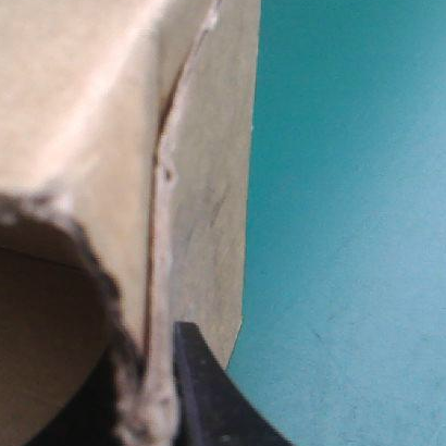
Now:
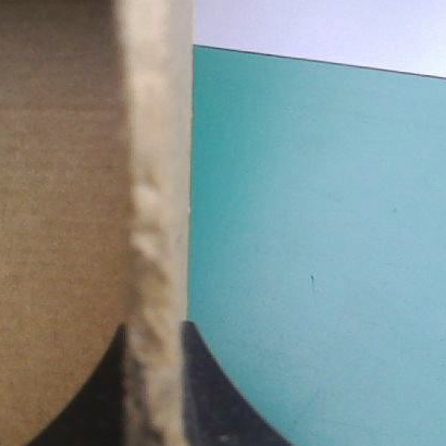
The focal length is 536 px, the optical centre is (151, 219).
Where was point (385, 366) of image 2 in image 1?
out of view
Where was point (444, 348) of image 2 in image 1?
out of view
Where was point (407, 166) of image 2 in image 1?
out of view
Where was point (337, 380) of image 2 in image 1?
out of view
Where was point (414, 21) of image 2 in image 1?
out of view
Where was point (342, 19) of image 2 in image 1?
out of view
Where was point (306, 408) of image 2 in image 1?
out of view
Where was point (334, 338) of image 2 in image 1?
out of view
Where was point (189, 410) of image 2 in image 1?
on the gripper
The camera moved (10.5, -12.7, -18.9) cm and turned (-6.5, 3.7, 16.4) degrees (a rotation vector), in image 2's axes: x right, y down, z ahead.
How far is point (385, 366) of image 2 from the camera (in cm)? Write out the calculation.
In image 1: out of view, so can't triangulate
Estimated depth: about 38.8 cm
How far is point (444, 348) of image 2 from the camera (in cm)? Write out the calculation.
In image 1: out of view, so can't triangulate
Estimated depth: about 38.3 cm
